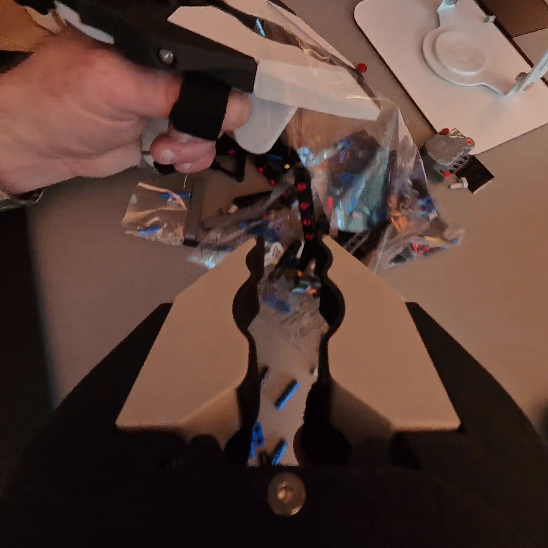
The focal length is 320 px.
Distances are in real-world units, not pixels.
* **pixel column 389, row 522 to pixel column 516, row 358 dist:** 28.6 centimeters
* **camera-to-pixel column 382, row 48 distance:** 34.7 centimeters
* **3D distance between pixel column 296, row 157 and pixel column 529, row 47:** 40.4 centimeters
